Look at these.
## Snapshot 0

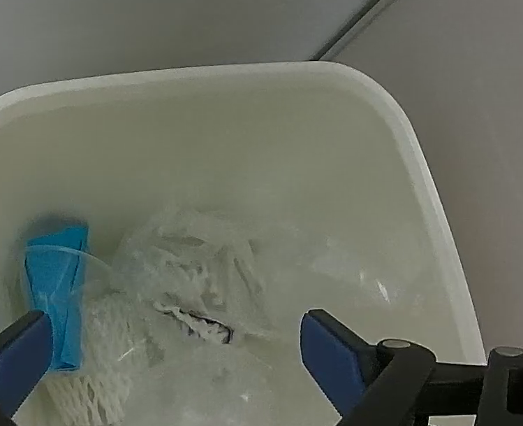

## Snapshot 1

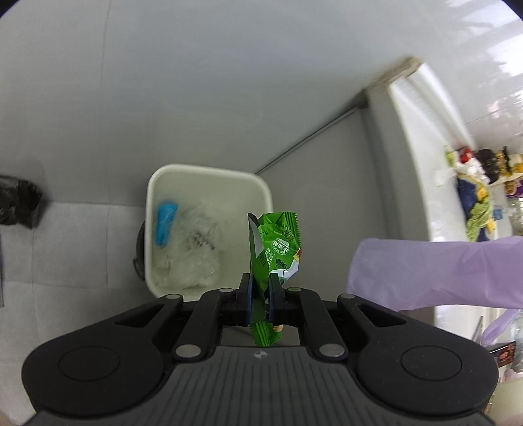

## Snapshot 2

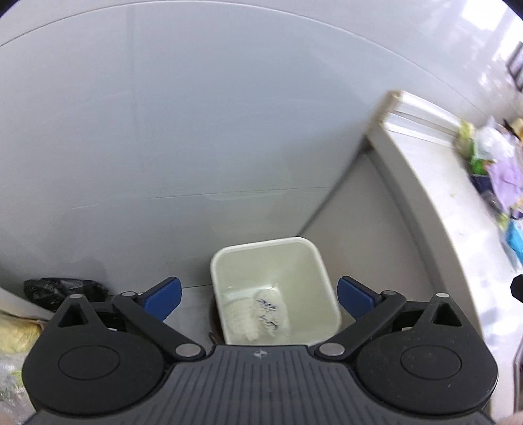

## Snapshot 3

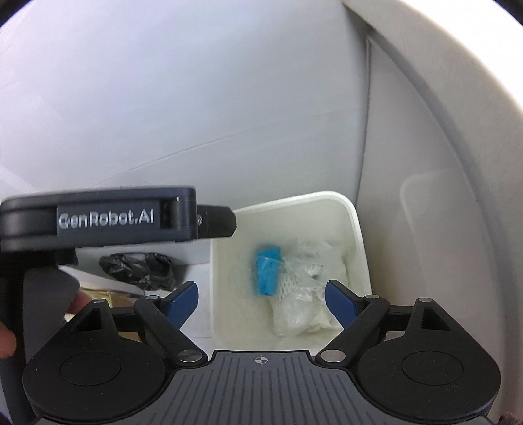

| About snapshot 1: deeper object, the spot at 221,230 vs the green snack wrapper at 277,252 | The spot at 221,230 |
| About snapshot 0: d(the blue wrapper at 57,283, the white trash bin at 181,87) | 14.3 cm |
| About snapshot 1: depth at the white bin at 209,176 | 40.8 cm |
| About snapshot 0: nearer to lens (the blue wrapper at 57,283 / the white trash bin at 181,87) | The white trash bin |
